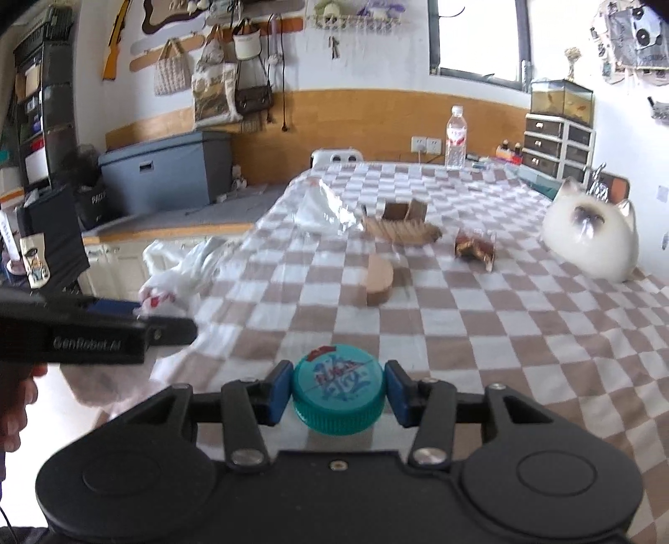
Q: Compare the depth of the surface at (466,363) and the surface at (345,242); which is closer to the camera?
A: surface at (466,363)
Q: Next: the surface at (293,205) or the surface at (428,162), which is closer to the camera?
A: surface at (293,205)
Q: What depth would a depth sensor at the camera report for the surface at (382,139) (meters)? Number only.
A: 1.558
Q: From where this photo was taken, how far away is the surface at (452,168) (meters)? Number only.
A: 0.830
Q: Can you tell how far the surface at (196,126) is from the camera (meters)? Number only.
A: 1.467
